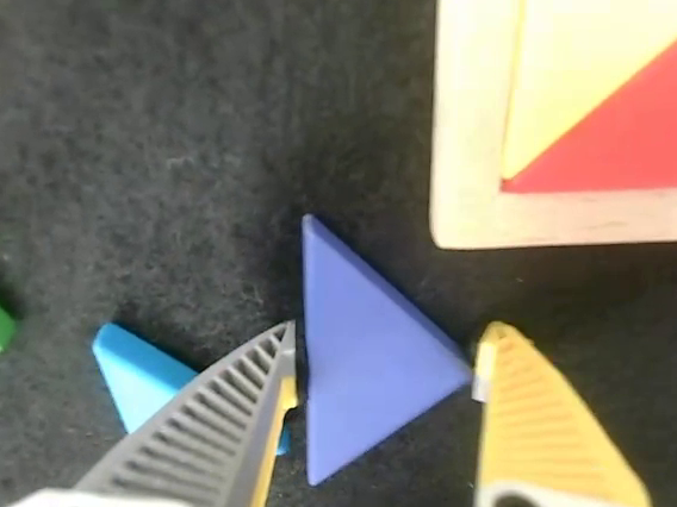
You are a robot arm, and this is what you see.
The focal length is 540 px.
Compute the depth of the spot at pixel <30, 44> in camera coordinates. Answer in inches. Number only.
3.3
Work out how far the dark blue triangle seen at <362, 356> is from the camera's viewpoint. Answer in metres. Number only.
0.111
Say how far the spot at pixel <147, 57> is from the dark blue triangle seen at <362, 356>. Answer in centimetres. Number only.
6.7
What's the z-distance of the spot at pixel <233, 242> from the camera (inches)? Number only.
4.0
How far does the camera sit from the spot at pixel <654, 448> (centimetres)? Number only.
13.4
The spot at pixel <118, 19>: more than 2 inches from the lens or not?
yes
